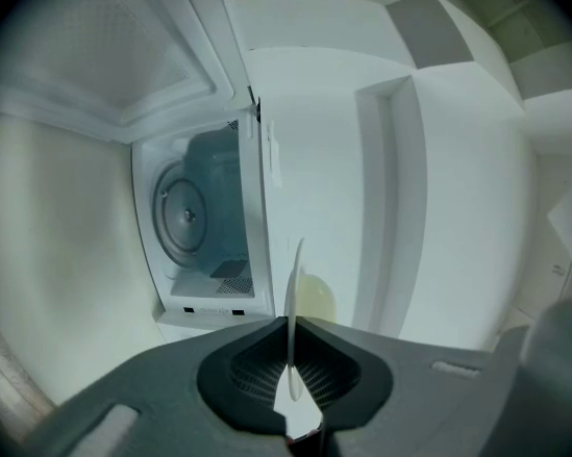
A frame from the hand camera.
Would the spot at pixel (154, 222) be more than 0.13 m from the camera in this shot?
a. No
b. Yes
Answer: b.
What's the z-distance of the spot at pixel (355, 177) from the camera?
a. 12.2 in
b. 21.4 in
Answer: b.
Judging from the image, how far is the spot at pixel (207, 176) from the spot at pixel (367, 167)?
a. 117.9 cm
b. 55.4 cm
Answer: b.
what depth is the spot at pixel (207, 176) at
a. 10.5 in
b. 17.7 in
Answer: b.
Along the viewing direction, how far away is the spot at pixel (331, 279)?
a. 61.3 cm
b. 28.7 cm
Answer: a.
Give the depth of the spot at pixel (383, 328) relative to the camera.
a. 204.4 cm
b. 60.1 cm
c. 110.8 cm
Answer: b.
